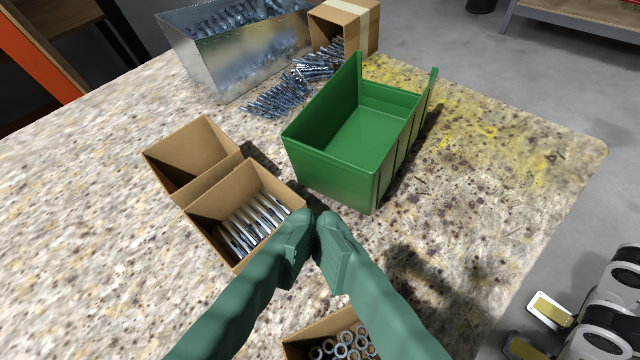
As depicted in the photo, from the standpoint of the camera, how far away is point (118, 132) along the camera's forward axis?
646mm

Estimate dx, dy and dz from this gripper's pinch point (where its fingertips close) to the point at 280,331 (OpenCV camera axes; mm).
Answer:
(-48, 168, 195)

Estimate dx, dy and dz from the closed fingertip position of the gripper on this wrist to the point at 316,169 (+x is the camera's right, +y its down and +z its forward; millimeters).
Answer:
(-1, -48, 243)

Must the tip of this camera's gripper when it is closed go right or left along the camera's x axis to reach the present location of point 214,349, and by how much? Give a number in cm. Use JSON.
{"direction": "left", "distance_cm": 2.6}

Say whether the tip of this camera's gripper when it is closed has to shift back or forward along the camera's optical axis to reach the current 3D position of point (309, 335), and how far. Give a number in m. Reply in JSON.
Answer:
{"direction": "forward", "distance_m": 0.114}

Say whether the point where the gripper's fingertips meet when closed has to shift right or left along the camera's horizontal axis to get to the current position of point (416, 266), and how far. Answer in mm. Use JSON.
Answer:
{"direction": "right", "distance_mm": 140}

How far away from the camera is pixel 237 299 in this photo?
96mm

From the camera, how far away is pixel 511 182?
45.2 centimetres

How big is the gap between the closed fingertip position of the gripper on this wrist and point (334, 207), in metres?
0.29

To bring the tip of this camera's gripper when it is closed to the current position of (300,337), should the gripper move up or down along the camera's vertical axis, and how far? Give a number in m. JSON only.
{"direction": "down", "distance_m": 0.123}

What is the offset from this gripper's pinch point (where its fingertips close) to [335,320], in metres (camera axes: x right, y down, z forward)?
(0.020, 0.112, 0.112)

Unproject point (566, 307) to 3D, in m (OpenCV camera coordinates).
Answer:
(1.001, 0.518, 1.133)

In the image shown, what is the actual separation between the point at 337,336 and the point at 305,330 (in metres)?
0.12

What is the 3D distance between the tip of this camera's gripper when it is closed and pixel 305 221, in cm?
2.3

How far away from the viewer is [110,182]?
0.56 meters

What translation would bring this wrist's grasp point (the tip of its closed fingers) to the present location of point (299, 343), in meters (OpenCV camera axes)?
(-0.018, 0.142, 0.124)

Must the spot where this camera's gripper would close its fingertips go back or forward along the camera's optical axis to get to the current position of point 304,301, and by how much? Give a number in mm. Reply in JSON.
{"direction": "forward", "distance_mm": 212}

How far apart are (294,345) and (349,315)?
66mm

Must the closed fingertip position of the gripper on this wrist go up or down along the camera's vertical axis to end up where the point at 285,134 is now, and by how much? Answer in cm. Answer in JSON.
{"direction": "up", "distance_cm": 9.9}

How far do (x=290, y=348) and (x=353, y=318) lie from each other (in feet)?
0.27
